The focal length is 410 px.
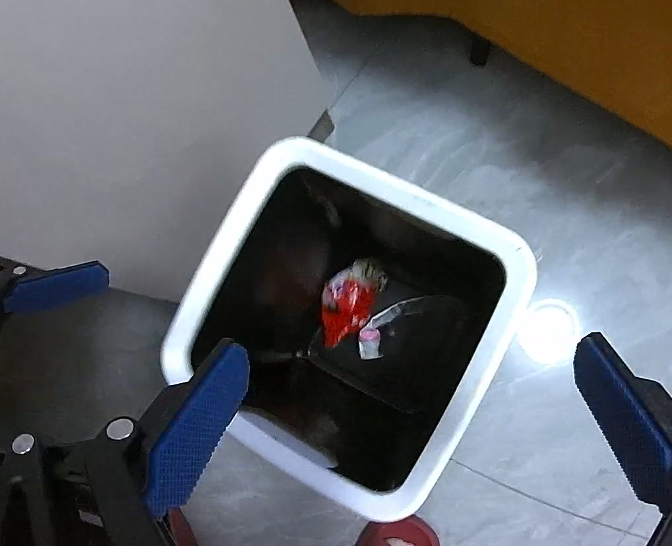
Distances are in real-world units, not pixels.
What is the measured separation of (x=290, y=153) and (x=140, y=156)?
0.457 feet

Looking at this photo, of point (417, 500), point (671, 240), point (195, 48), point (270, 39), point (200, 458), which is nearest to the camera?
point (200, 458)

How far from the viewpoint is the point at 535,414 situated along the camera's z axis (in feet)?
1.51

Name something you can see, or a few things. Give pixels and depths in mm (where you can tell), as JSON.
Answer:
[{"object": "snack bag", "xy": [347, 303], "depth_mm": 479}, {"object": "bin", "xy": [515, 300], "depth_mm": 223}, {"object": "white panel", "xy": [83, 30]}]

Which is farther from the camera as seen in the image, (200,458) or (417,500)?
(417,500)

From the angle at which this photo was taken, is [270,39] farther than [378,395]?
No

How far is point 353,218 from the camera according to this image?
368mm

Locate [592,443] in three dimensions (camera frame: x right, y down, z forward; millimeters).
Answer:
(329, 243, 431)

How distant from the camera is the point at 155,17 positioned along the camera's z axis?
0.762 feet

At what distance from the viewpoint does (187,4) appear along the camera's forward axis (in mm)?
247

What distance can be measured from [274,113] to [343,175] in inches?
8.38

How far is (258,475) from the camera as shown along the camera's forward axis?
53.6 cm

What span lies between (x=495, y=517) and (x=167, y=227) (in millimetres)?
535

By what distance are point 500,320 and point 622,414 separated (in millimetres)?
155

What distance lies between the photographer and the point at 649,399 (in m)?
0.07

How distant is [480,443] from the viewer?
1.553 feet

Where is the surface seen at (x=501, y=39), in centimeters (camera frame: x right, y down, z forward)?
(19.7, -28.9, 41.1)

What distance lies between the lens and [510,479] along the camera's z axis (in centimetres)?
45.3
